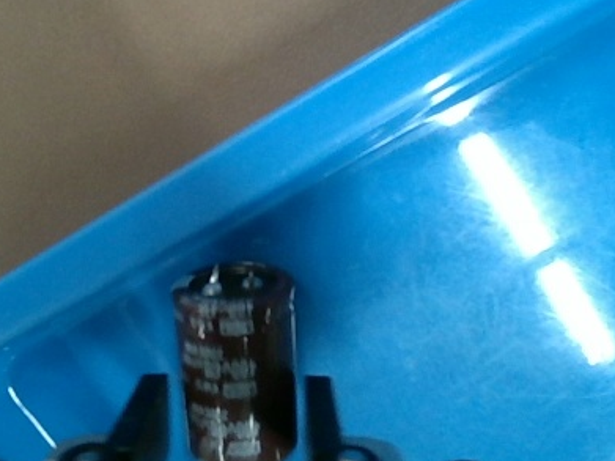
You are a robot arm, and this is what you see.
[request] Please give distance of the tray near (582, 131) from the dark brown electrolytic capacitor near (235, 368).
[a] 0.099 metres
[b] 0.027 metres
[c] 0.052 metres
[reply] [a]
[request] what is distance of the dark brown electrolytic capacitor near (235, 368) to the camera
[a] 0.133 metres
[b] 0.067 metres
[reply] [a]
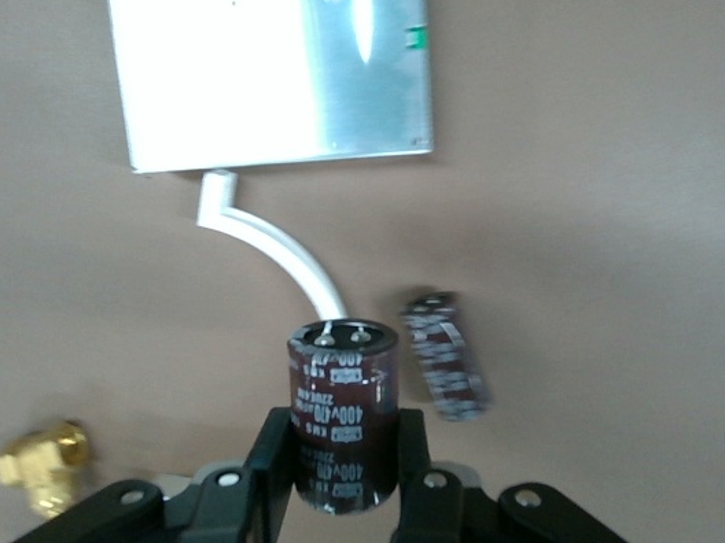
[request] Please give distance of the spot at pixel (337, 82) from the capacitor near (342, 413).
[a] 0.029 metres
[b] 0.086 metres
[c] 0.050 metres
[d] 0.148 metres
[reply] [d]
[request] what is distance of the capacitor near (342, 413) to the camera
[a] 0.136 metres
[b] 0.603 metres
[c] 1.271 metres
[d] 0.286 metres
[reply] [a]
